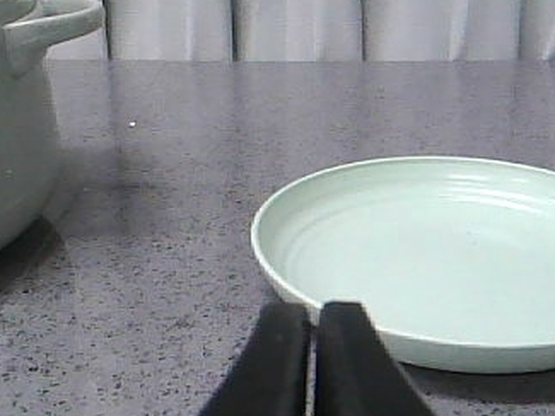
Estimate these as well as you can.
<question>What's the depth of the spot at pixel (5,92) in this frame? In m, please. No need to be exact.</question>
<answer>The depth is 0.39 meters.</answer>
<question>What's the depth of the spot at pixel (436,358) in this frame? In m, please. No need to be exact.</question>
<answer>The depth is 0.32 meters.</answer>
<question>What's the depth of the spot at pixel (96,7) in this frame? In m, please. No need to be exact.</question>
<answer>The depth is 0.42 meters.</answer>
